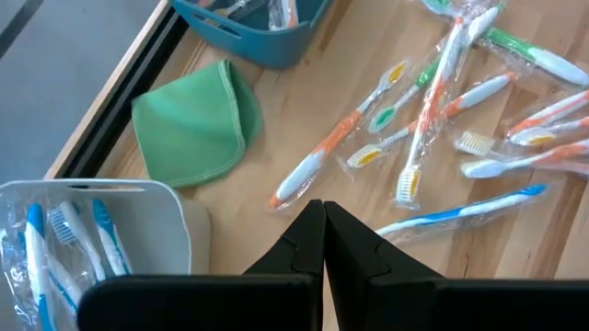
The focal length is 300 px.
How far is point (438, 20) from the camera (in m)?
0.297
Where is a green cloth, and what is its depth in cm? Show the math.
Location: (197, 116)
Endpoints: (142, 152), (257, 102)
Span in pixels = √((257 − 142)² + (152 − 102)²) = 125 px
True span ≈ 11.3 cm
Distance = focal length × true span / span in pixels = 300 × 11.3 / 125 = 27.1 cm
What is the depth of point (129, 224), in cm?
25.2
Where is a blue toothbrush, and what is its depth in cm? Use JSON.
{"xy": [503, 201], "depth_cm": 25.3}
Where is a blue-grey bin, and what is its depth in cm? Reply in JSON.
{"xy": [274, 49], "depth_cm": 24.2}
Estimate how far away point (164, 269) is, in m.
0.253
